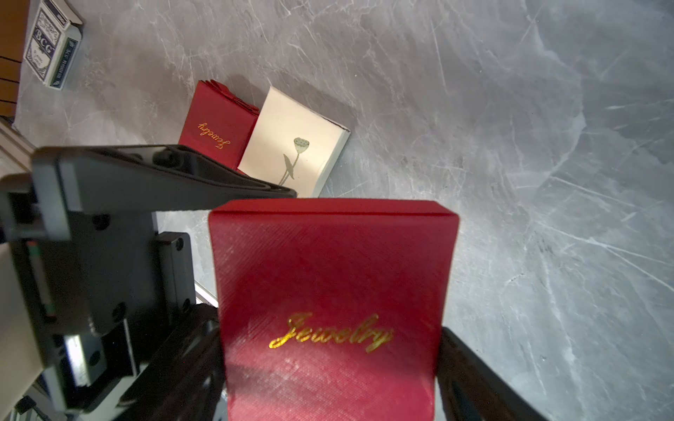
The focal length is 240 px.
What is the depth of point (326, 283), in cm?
7.8
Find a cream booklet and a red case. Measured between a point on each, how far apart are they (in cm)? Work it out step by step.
Cream booklet: at (296, 144), depth ≈ 23.4 cm
Red case: at (340, 260), depth ≈ 7.7 cm
Gap in the image plane ≈ 8.2 cm
Depth gap = 23.4 − 7.7 = 15.7 cm
Distance = √(gap in the image plane² + depth gap²) = √(8.2² + 15.7²) = 17.7 cm
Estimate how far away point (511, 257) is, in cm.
22.6
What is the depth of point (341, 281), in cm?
7.8
